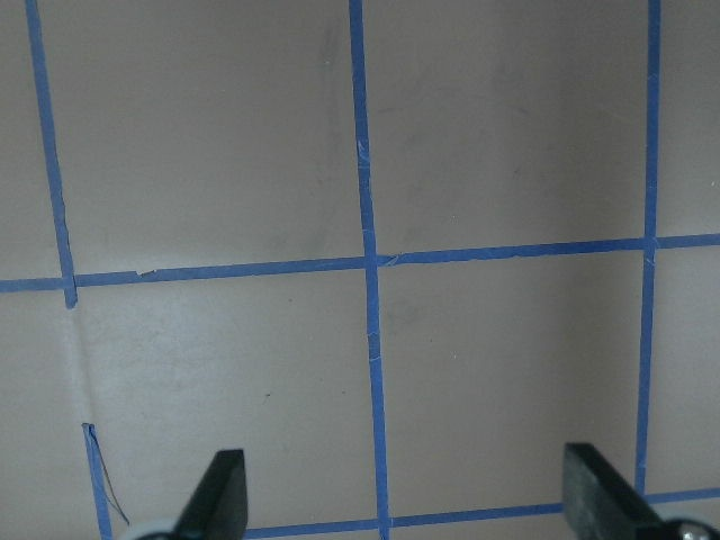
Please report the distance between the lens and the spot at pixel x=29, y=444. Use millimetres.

Around 446 mm.

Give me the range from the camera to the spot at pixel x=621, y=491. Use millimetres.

Around 118 mm.

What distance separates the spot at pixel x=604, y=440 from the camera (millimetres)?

Around 474 mm.

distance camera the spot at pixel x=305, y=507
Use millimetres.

Around 469 mm.

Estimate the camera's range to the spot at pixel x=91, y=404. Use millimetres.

Around 443 mm.

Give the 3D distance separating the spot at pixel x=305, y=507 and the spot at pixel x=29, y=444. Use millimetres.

Around 244 mm.

